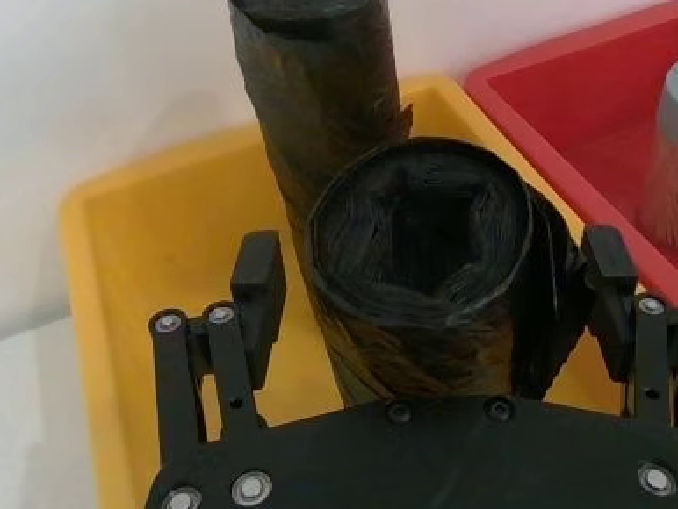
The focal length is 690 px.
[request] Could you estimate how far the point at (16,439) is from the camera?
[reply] 30 centimetres
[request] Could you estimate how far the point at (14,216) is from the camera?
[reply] 29 centimetres
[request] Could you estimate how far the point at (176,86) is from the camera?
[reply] 27 centimetres
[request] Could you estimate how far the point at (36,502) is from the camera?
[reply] 28 centimetres
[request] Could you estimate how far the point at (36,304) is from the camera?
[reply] 33 centimetres
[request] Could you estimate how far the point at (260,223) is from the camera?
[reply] 33 centimetres
